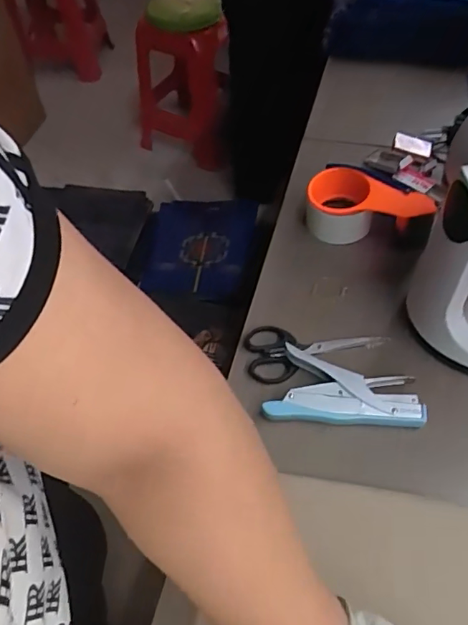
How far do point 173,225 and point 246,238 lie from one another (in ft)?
0.874

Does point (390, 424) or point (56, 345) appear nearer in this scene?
point (56, 345)

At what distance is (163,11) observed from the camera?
6.070ft

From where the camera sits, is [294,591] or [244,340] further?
[244,340]

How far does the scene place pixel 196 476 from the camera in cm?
23.7

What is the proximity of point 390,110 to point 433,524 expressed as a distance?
0.893m

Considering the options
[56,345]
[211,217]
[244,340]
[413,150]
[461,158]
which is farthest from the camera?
[211,217]

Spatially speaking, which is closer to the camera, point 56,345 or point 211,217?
point 56,345

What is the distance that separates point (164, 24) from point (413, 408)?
1.597m

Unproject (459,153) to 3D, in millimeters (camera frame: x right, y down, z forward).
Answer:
(204, -144, 466)

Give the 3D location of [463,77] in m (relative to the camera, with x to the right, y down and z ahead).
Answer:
(0.452, -0.462, 1.015)

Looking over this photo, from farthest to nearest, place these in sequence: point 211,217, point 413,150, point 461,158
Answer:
point 211,217, point 413,150, point 461,158

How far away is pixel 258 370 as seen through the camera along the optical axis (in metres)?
0.537

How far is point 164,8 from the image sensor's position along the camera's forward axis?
72.47 inches

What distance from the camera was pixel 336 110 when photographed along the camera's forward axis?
1127mm

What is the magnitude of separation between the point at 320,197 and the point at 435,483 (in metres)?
0.373

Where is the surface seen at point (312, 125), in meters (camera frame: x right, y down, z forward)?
(0.174, -0.417, 1.148)

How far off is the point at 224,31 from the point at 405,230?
152.3 centimetres

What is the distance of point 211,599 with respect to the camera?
0.907 ft

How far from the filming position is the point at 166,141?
7.396ft

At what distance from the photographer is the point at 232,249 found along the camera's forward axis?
1.662 m

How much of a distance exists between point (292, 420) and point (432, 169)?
448 millimetres

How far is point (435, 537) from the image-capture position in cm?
50.2
